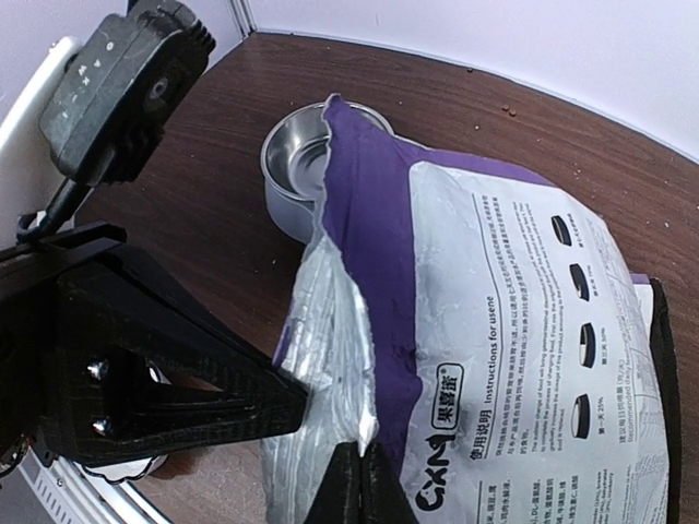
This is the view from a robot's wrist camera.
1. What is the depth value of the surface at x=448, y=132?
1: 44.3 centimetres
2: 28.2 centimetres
1
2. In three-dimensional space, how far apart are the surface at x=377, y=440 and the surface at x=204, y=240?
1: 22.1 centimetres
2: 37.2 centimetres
2
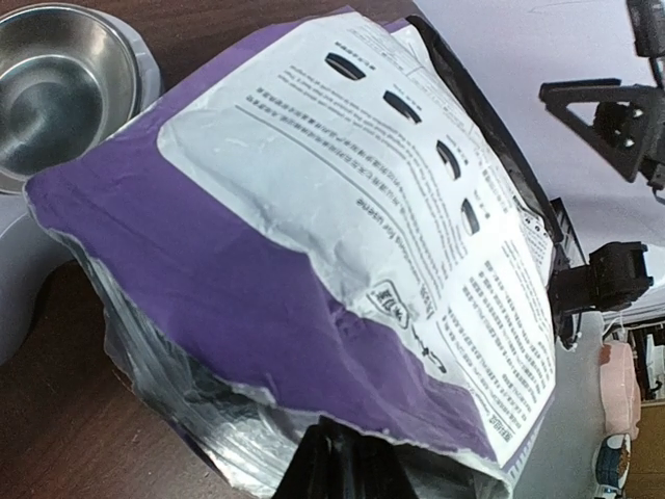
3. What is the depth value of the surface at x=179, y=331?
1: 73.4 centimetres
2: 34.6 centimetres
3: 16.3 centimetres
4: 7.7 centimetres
4
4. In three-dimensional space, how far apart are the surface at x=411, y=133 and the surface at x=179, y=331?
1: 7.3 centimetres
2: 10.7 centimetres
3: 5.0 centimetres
2
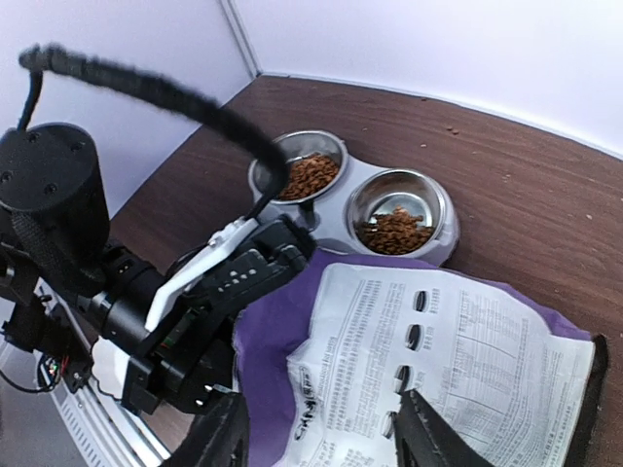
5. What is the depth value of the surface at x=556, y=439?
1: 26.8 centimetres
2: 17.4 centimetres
2
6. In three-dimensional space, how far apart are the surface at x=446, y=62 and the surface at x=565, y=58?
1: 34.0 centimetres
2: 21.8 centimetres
2
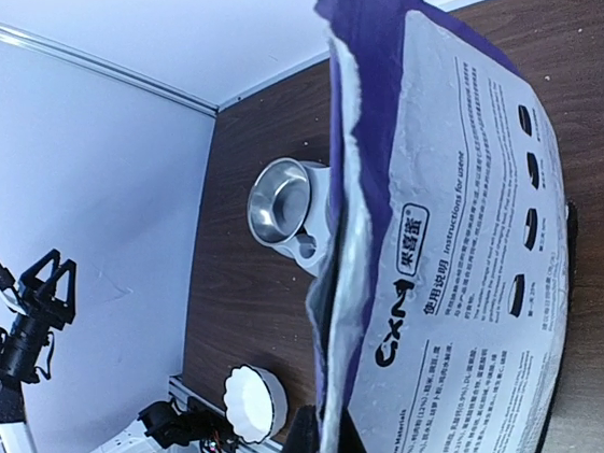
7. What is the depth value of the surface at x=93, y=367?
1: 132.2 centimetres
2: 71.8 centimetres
2
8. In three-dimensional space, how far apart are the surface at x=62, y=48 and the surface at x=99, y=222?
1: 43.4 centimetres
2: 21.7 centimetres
1
